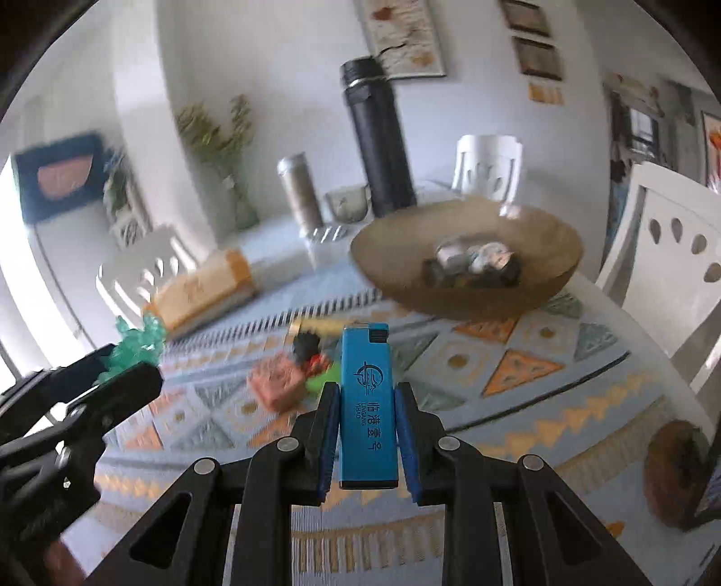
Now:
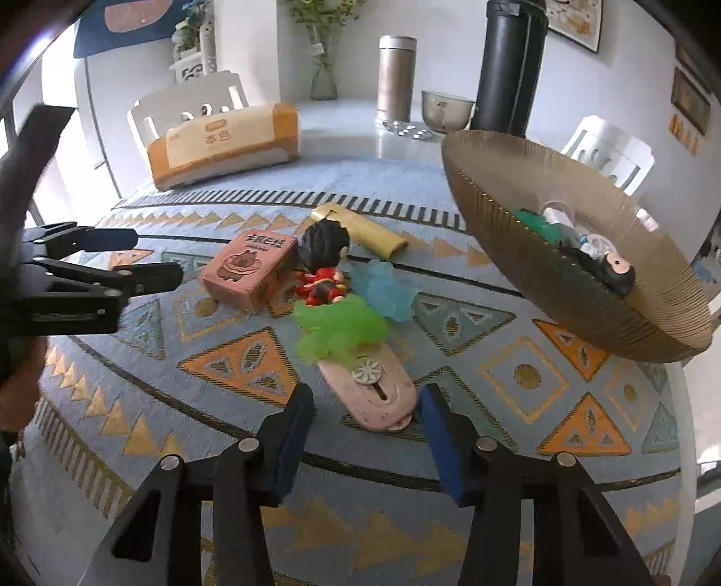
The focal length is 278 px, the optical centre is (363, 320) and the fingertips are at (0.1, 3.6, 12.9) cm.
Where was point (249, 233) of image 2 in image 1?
[258, 355]
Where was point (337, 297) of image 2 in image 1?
[327, 369]
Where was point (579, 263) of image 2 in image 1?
[467, 284]
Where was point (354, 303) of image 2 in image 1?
[339, 367]
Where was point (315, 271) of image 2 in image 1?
[309, 361]
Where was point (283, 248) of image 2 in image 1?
[286, 358]
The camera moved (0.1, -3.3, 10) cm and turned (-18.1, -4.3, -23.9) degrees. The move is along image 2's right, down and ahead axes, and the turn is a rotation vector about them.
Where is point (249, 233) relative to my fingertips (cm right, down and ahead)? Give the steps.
In image 1: (258, 355)
Lens distortion: small
Without the rotation = (258, 355) rotated by (18.1, 4.3, 23.9) degrees = (291, 227)
Shift in x = 291 - 249 = 42 px
Pixels from centre = 291 - 363 = -72 px
Depth = (focal length · move right - pixels from centre · move ahead) / shift = (278 · 0.1 - (-72) · 10) / 42 = (27.8 - (-720)) / 42 = 747.8 / 42 = 17.8 cm
Right of the camera ≈ -8.1 cm
Down from the camera ≈ -6.1 cm
Offset = (right, down, depth) - fingertips = (-8.1, -6.1, 17.8) - (0.1, 3.6, 12.9) = (-8.2, -9.7, 4.9) cm
Would the fingertips close on that exact spot? no
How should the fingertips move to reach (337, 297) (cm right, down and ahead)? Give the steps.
In image 1: (327, 369)
Lens distortion: small
Without the rotation = (327, 369) rotated by (18.1, 4.3, 23.9) degrees = (349, 268)
Shift in y = 268 - 297 = -29 px
Pixels from centre = 268 - 320 = -52 px
Depth = (focal length · move down - pixels from centre · move ahead) / shift = (278 · (-3.3) - (-52) · 10) / (-29) = (-917.4 - (-520)) / (-29) = -397.4 / (-29) = 13.7 cm
Right of the camera = (x - centre x) · depth / focal length = (337 - 363) · 13.7 / 278 = -1.3 cm
Down from the camera = (y - centre y) · depth / focal length = (297 - 320) · 13.7 / 278 = -1.1 cm
Offset = (right, down, depth) - fingertips = (-1.3, -1.1, 13.7) - (0.1, 3.6, 12.9) = (-1.4, -4.7, 0.8) cm
Would the fingertips close on that exact spot? no
